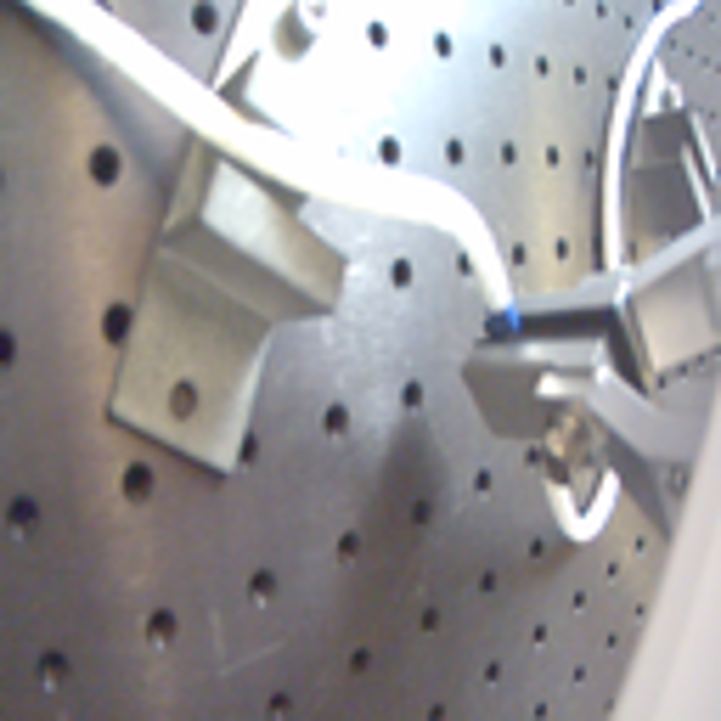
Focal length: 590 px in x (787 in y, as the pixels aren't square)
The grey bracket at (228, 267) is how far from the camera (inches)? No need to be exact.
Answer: Estimated at 4 inches.
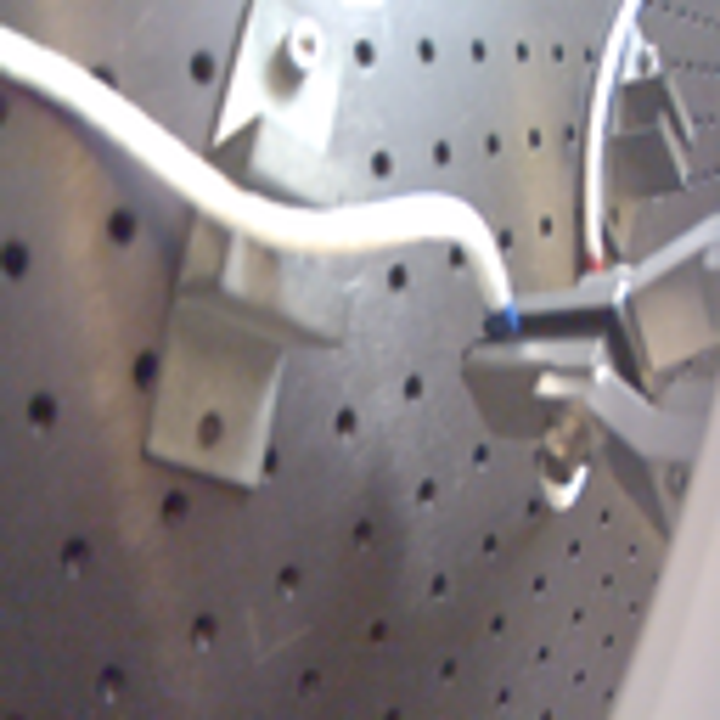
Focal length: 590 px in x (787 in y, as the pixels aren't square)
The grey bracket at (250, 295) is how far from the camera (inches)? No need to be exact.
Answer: Estimated at 4 inches.
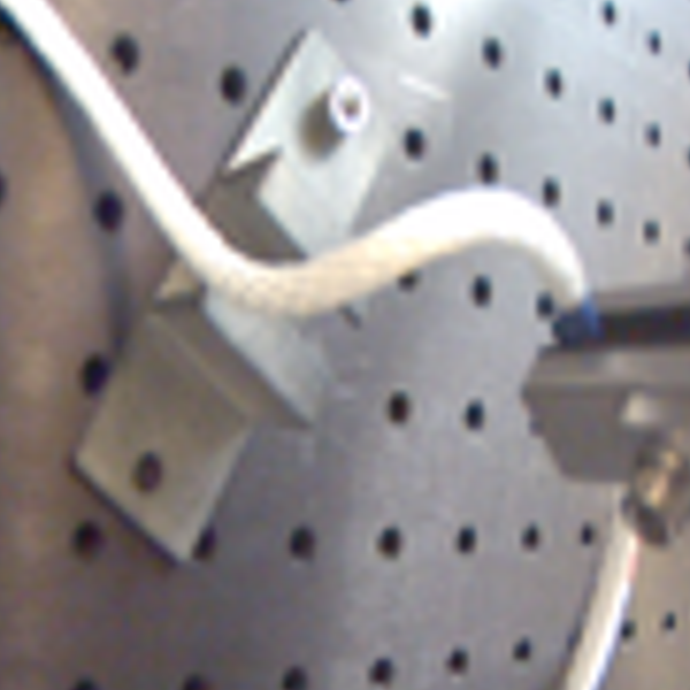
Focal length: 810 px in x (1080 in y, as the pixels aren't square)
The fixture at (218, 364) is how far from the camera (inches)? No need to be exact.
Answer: Estimated at 6 inches.
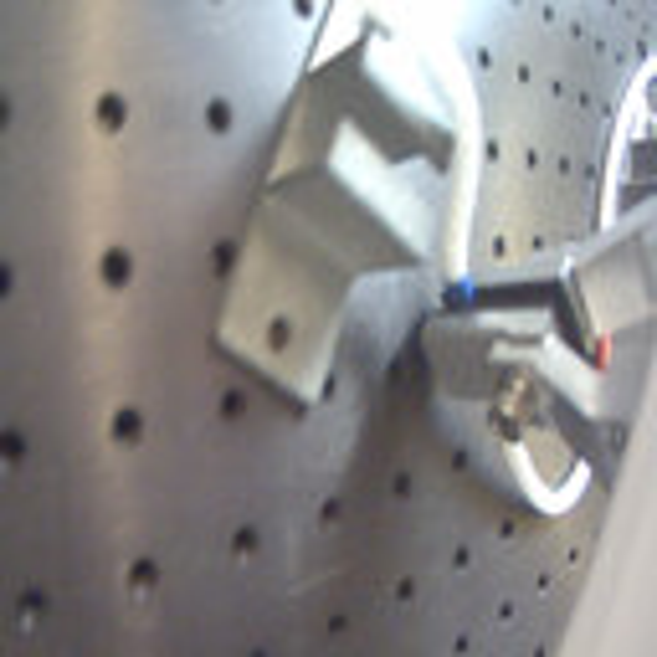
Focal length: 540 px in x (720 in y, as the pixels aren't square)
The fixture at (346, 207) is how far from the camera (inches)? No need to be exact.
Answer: Estimated at 4 inches.
